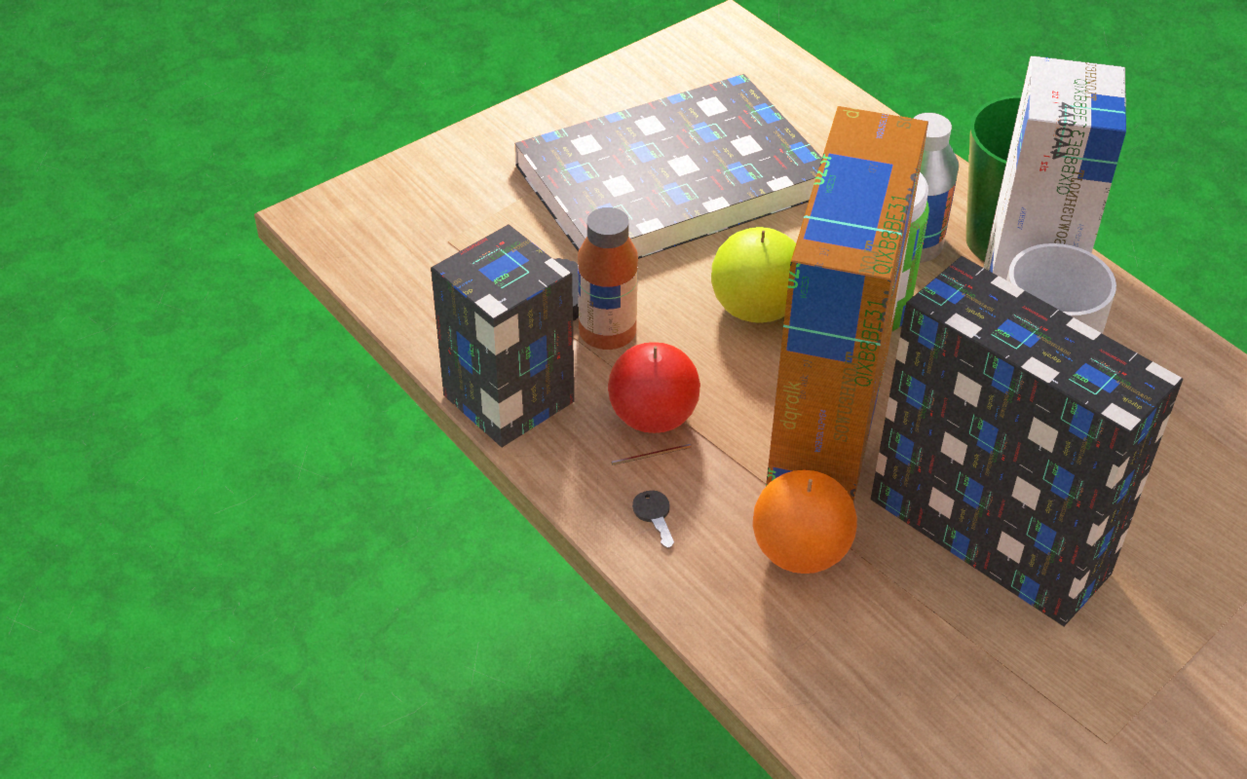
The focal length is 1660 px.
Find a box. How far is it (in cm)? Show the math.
Pixel: (505, 333)
Edge pixels: (496, 230), (517, 436)
Apparent span = √((517 - 496)² + (436 - 230)²) = 207 px
Actual span ≈ 14.8 cm
Distance from the camera = focal length × actual span / apparent span = 1660 × 14.8 / 207 = 118.7 cm
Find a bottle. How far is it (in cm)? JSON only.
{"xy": [607, 280], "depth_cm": 119.5}
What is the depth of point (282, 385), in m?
2.10
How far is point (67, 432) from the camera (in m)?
2.04
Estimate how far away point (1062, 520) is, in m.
1.02
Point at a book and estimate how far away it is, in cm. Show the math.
Pixel: (673, 166)
Edge pixels: (548, 209), (800, 133)
Apparent span = √((800 - 548)² + (209 - 133)²) = 263 px
Actual span ≈ 22.4 cm
Distance from the camera = focal length × actual span / apparent span = 1660 × 22.4 / 263 = 141.4 cm
